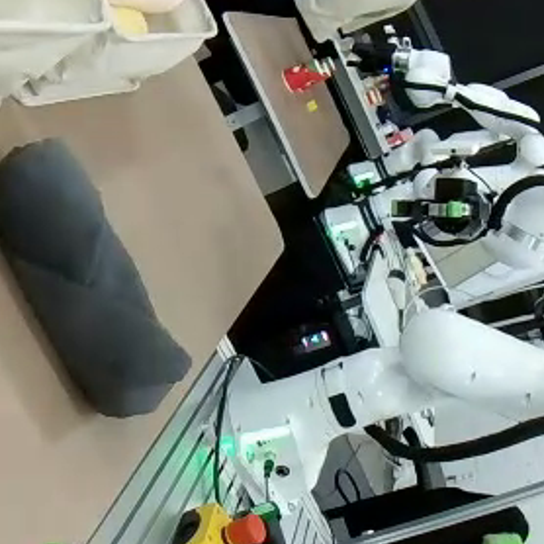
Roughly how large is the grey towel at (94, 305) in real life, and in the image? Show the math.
Physical size ≈ 21.1 cm
Opposite edges: (9, 153), (152, 410)
Size in the image = sqrt((152 - 9)^2 + (410 - 153)^2) = 294 px
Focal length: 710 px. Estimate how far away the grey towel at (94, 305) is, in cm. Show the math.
Distance = focal length * physical size / size in the image = 710 * 21.1 / 294 = 51.0 cm
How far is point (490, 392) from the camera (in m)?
0.89
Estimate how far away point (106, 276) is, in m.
0.49
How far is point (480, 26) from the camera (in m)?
3.58
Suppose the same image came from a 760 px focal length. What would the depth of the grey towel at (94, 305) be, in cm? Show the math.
Distance = focal length * physical size / size in the image = 760 * 21.1 / 294 = 54.5 cm
